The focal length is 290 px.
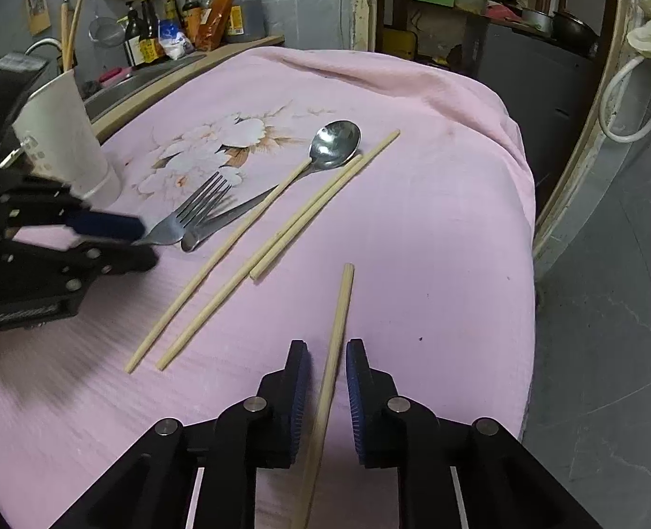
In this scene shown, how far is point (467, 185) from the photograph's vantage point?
188mm

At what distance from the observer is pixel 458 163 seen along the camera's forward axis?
207 mm

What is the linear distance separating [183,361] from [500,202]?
8.63 inches

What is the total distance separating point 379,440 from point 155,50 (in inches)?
38.81

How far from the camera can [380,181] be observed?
19.6cm

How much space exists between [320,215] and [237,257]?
5.6cm

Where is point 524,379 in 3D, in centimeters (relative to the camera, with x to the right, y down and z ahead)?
(10.2, 5.8, 11.5)

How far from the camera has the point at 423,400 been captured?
0.107 m

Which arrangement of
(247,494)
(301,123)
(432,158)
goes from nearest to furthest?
1. (247,494)
2. (432,158)
3. (301,123)

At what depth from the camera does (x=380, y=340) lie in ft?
0.412

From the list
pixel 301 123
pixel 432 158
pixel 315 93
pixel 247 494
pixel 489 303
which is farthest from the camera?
pixel 315 93

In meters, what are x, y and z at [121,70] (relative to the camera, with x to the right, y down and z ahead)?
(-0.661, -0.641, 0.612)

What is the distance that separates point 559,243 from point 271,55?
1.042 meters

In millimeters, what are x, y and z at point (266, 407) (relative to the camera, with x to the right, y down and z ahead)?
(-17, 41, 76)

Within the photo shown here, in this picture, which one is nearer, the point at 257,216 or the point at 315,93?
the point at 257,216

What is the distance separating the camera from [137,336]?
130mm

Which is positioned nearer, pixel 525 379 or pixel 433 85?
pixel 525 379

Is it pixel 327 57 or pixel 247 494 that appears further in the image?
pixel 327 57

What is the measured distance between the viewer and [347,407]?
0.109 metres

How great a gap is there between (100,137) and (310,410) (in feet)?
1.597

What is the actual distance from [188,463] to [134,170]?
0.274 metres

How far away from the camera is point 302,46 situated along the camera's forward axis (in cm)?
67.5

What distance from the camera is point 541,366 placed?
28.99 inches
